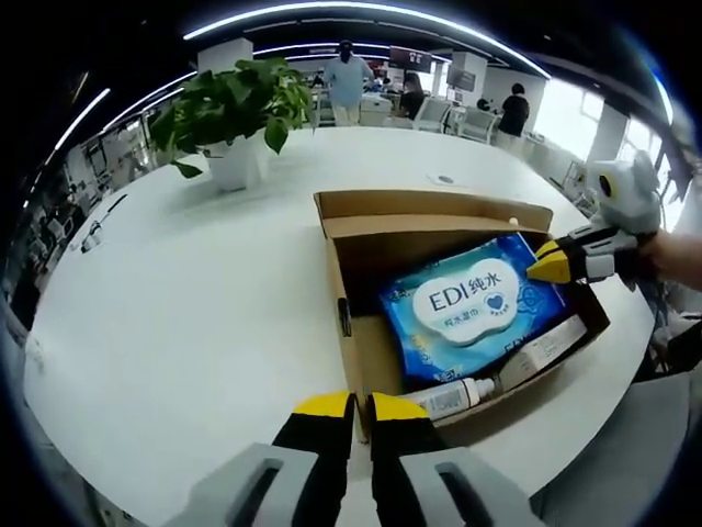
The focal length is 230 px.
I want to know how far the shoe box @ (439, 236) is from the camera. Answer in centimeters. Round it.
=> It's roughly 21 cm from the lens.
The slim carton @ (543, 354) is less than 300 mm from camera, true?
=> Yes
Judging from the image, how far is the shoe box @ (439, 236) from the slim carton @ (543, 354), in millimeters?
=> Around 149 mm.
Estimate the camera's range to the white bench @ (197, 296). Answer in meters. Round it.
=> That's 0.25 m.
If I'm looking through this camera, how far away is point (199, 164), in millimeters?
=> Looks like 576 mm.
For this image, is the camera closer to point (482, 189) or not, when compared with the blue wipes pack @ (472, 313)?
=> No
